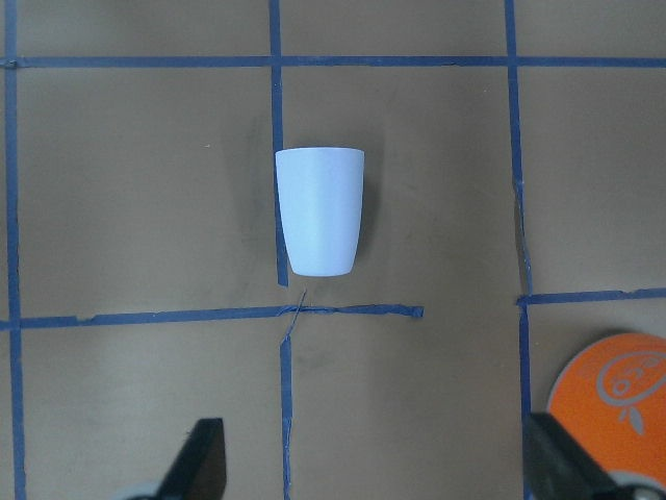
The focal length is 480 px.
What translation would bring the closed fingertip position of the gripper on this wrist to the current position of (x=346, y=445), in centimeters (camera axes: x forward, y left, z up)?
(30.3, 0.1, -12.8)

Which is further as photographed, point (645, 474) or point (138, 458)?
point (138, 458)

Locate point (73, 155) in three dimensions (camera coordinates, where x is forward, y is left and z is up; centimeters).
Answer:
(44.3, 24.0, 8.8)

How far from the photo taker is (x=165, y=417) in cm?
44.9

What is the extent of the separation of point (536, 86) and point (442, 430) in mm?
354

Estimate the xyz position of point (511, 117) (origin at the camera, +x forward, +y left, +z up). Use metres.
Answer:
(0.481, -0.176, 0.134)

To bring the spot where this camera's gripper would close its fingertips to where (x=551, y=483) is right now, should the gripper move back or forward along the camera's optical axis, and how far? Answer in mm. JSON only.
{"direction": "back", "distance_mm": 33}

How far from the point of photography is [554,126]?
0.485 m

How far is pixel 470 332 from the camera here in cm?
47.6

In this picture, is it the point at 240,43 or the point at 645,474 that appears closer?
the point at 645,474

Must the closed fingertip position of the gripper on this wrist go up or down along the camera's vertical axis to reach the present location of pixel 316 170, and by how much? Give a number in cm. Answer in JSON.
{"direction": "up", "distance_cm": 12.3}

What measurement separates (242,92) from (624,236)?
407 mm

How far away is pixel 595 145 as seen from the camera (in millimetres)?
489

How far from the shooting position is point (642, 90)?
1.618ft

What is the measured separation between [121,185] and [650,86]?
21.11 inches

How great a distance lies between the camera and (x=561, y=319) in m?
0.484

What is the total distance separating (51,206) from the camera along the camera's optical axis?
44.1 cm

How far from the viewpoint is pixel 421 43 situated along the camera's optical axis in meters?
0.473

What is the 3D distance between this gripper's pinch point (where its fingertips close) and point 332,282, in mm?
306

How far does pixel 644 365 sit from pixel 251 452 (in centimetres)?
35.2

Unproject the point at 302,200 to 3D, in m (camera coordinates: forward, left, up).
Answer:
(0.397, 0.026, 0.042)

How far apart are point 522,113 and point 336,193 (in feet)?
0.736

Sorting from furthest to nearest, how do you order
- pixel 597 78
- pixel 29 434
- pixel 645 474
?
pixel 597 78
pixel 29 434
pixel 645 474

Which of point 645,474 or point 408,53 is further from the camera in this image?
point 408,53

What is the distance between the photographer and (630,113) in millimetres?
492

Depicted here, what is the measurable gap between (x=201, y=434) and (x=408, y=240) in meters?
0.360

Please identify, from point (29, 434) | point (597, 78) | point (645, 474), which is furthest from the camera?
point (597, 78)
